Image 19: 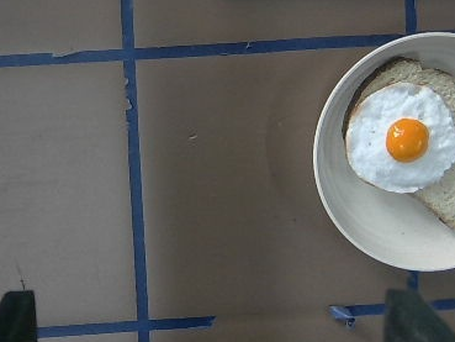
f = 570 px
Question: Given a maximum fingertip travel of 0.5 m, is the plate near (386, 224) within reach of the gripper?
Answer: yes

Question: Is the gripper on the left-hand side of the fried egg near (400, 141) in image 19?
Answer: yes

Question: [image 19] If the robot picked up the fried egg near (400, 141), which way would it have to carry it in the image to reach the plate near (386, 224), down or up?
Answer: down

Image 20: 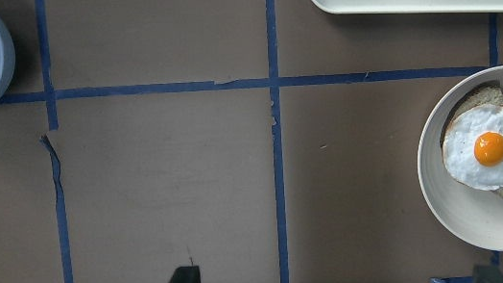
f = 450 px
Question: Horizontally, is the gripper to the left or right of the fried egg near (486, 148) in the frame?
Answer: left

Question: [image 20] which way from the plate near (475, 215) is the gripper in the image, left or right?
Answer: left

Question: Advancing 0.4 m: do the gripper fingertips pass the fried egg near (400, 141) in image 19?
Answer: yes

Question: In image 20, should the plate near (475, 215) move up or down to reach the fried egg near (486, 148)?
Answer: up

